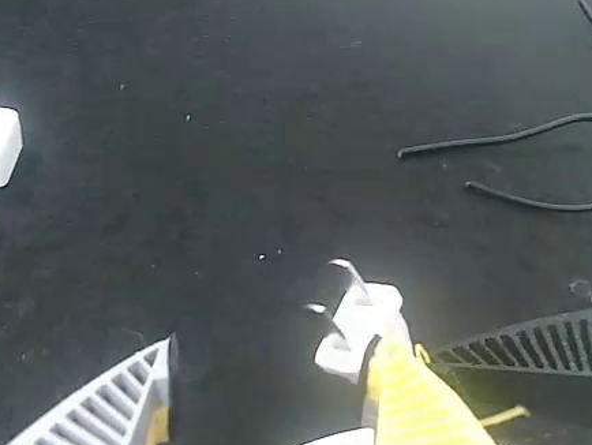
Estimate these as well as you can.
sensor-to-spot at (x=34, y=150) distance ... 27 cm.
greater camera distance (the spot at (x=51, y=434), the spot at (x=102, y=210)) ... The spot at (x=102, y=210).
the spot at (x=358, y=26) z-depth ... 40 cm.
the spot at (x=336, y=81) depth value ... 36 cm.
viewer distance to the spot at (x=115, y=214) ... 26 cm.
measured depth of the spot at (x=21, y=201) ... 25 cm.
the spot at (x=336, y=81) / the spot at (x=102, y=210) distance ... 16 cm.
